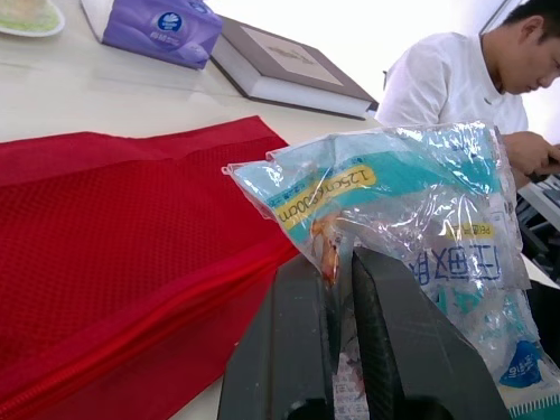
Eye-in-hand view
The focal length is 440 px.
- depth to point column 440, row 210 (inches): 4.4
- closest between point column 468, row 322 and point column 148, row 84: point column 468, row 322
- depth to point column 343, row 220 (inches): 3.9
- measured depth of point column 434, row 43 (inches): 37.3
